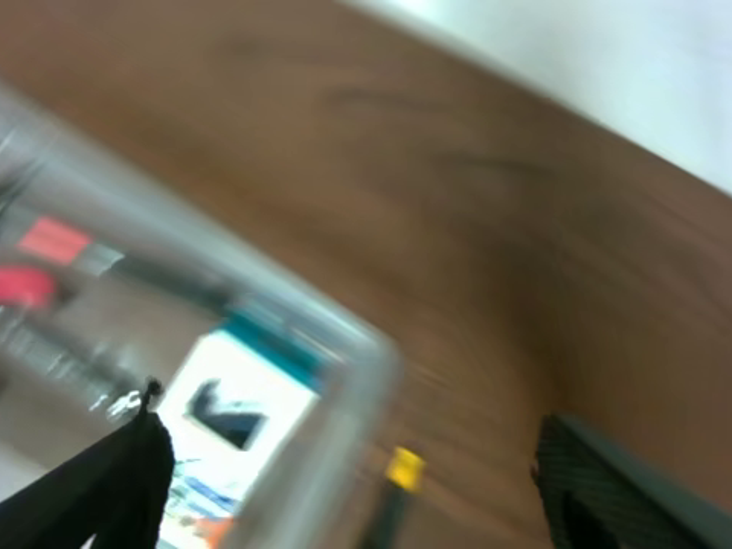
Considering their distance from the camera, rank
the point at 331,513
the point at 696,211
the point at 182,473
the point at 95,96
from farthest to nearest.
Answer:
the point at 696,211 → the point at 95,96 → the point at 331,513 → the point at 182,473

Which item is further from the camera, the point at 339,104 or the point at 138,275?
the point at 339,104

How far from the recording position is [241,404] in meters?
0.31

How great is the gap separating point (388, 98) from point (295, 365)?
0.23m

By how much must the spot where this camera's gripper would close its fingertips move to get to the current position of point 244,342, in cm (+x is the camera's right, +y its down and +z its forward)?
(-7.8, 1.1, 23.2)

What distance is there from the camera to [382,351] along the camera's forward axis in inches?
14.32

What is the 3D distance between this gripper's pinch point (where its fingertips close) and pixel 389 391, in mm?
269

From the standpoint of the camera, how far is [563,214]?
41.6 cm

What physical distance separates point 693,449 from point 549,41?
1.112ft

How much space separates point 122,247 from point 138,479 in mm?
302

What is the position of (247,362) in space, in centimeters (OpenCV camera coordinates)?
(-7.7, 5.7, 32.0)

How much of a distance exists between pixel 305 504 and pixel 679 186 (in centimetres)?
40.9

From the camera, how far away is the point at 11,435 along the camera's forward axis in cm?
30.8

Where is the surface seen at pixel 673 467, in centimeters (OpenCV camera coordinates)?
(23.5, 14.8, 38.3)

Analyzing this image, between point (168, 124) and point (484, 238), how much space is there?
261mm

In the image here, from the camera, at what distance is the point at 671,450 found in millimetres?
387

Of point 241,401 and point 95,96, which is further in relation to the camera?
point 95,96

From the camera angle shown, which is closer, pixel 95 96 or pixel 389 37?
pixel 95 96

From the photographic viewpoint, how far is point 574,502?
80mm

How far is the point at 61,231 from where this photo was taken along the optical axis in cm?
33.9

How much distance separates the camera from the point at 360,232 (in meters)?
0.38

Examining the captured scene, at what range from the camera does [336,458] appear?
0.34 m

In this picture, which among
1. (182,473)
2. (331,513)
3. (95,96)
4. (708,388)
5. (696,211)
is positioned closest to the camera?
(182,473)

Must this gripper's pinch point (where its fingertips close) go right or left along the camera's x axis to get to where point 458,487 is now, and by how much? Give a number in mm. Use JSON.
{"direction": "right", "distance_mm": 68}

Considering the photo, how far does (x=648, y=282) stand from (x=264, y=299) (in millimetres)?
314

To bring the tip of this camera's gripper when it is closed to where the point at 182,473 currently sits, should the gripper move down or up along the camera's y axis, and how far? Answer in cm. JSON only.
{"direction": "down", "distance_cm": 8.7}

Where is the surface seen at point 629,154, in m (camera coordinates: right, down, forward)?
(0.232, -0.106, 0.441)
